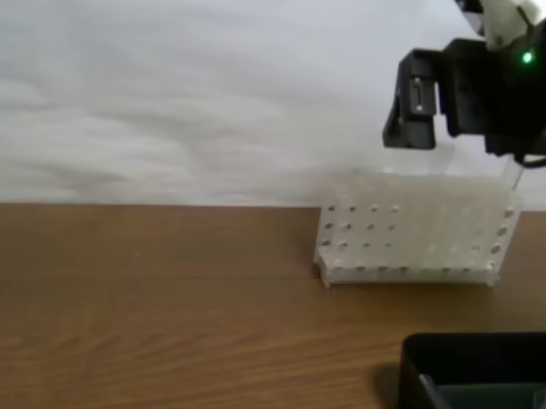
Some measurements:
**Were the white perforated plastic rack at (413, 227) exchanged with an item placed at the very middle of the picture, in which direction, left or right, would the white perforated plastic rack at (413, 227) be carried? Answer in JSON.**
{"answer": "left"}

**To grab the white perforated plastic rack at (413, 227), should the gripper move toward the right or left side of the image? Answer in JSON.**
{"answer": "right"}

